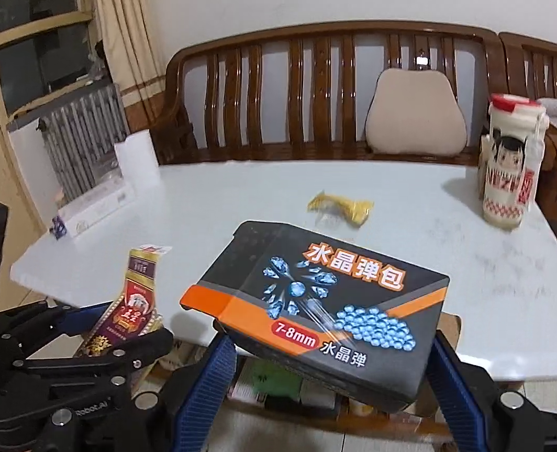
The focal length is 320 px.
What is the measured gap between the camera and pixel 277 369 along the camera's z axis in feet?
1.96

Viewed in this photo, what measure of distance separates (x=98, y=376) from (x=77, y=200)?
2.278ft

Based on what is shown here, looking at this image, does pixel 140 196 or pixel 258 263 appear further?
pixel 140 196

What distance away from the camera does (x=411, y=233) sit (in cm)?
43.0

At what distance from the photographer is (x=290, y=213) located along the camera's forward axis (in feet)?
1.74

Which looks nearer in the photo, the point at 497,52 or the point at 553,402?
the point at 553,402

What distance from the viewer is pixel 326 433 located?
661 millimetres

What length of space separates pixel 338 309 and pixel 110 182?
78.1cm

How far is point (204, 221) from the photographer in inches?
21.88

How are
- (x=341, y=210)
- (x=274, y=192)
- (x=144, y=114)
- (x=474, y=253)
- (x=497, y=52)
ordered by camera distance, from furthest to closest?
(x=144, y=114) > (x=497, y=52) > (x=274, y=192) > (x=341, y=210) > (x=474, y=253)

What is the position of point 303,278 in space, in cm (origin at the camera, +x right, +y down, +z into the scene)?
(0.9, 1.8, 11.2)

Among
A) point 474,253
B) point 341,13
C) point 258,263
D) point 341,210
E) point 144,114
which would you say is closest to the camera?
point 258,263

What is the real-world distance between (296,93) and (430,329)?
150.9 centimetres

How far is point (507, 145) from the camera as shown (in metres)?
0.33

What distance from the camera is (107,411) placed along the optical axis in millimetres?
115

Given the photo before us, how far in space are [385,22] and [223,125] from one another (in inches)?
37.32

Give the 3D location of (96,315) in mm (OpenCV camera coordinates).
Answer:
(-140, 62, 208)

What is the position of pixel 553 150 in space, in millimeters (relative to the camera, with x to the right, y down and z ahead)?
(781, -250, 667)

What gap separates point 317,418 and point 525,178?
1.806ft

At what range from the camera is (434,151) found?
115.8 centimetres

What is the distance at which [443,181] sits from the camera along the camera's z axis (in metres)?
0.54

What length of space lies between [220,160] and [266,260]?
1.45 m

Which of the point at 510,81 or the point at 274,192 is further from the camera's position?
the point at 510,81
